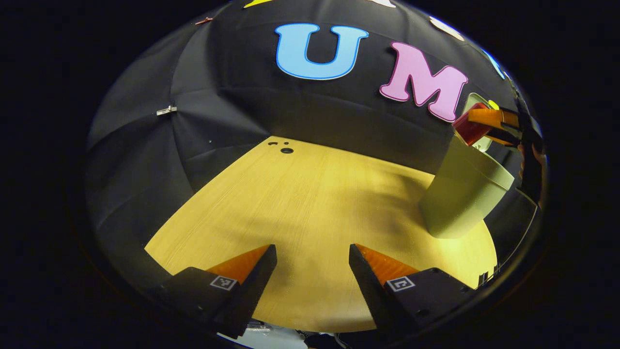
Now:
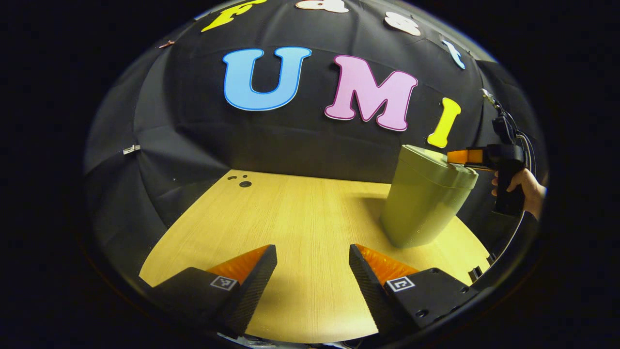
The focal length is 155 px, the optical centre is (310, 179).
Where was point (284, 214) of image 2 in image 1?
[327, 186]
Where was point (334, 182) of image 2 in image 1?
[376, 162]
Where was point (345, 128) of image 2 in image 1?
[397, 109]
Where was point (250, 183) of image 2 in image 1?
[291, 150]
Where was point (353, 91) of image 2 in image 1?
[409, 75]
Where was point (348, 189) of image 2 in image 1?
[391, 170]
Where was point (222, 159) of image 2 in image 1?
[263, 124]
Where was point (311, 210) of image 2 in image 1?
[354, 186]
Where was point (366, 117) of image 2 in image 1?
[419, 102]
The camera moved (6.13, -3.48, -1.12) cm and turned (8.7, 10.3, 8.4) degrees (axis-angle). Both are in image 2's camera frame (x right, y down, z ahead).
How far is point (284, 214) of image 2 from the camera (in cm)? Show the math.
In image 1: (327, 186)
Lens distortion: too large to triangulate
Depth ≈ 49.4 cm
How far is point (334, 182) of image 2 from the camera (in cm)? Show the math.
In image 1: (376, 162)
Lens distortion: small
With the camera's turn undone = (376, 162) rotated by (-8.7, -10.3, -8.4) degrees = (343, 179)
Shift in x = 343 - 334 = 9 px, too small to triangulate
Depth ≈ 75.5 cm
